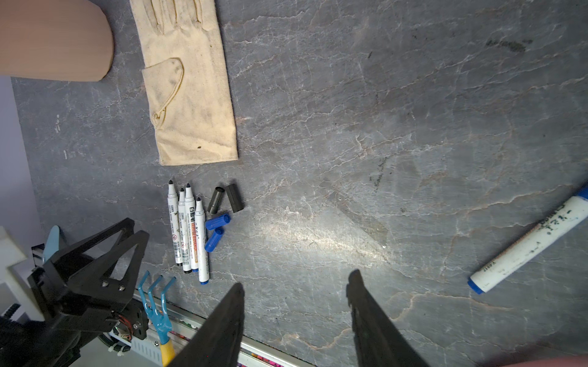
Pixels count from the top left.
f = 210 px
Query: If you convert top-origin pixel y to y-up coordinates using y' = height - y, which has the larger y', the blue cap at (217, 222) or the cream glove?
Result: The cream glove.
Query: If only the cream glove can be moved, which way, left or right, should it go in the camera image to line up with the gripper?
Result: Right.
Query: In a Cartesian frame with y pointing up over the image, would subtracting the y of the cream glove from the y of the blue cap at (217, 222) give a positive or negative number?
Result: Negative.
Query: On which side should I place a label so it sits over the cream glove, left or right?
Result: Left.
